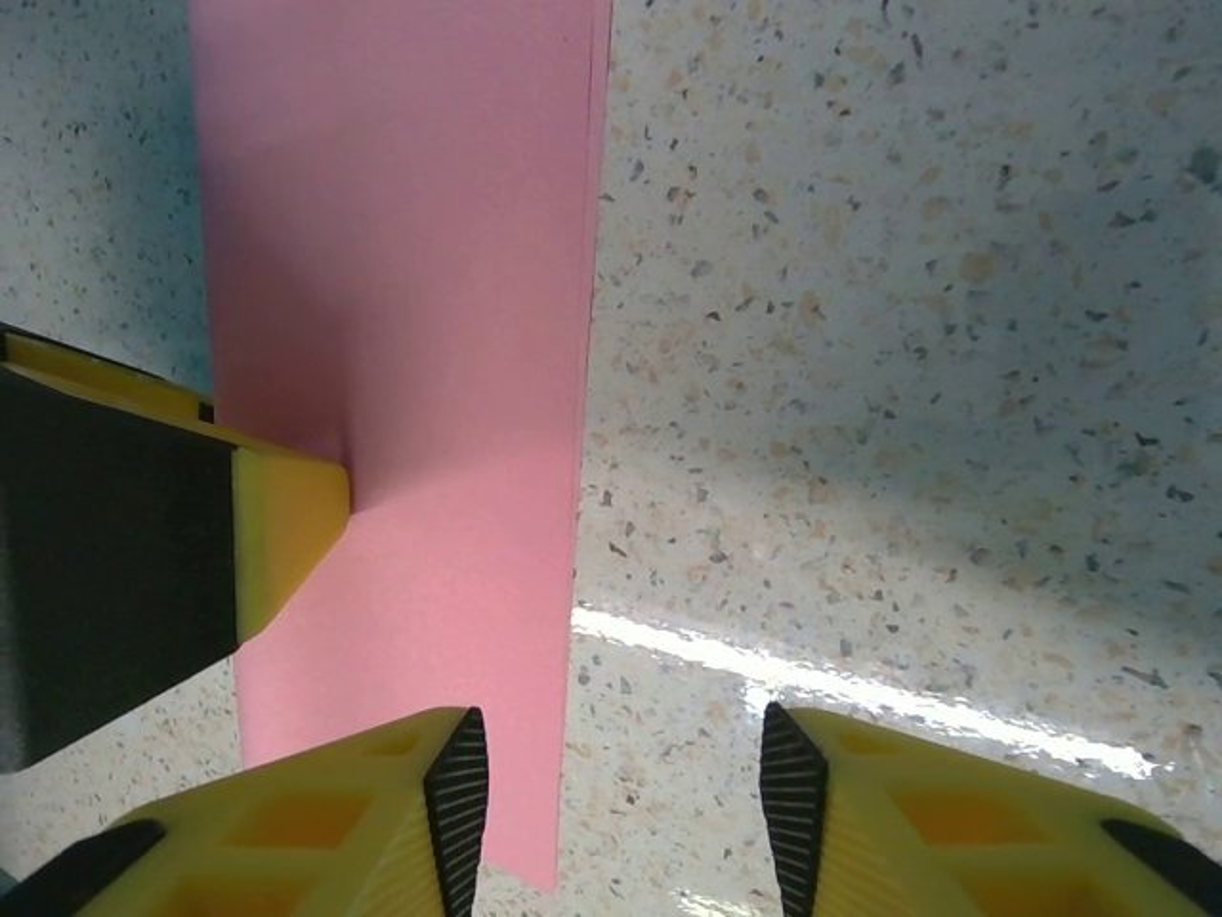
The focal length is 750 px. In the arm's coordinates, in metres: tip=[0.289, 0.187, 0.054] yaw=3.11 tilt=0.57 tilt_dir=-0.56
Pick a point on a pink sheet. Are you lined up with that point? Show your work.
Pink sheet: at (401, 148)
Spot straight below the gripper: (752, 616)
Error right in the image ~ -0.076 m
Error up in the image ~ 0.089 m
Image right, in the arm's axes = (cos(yaw), sin(yaw)) = (cos(3.11), sin(3.11)) = (-1.000, 0.032)
Image up, in the arm's axes = (-sin(yaw), cos(yaw)) = (-0.032, -1.000)
Move = error right * image right + error up * image up = -0.076 * (-1.000, 0.032) + 0.089 * (-0.032, -1.000) = (0.073, -0.091) m
Goal = tip + move = (0.289, 0.187) + (0.073, -0.091) = (0.362, 0.096) m
Length of the move = sqrt(0.073**2 + (-0.091)**2) = 0.117 m
Lined up (within 0.02 m)? 0.117 >= 0.02, so no
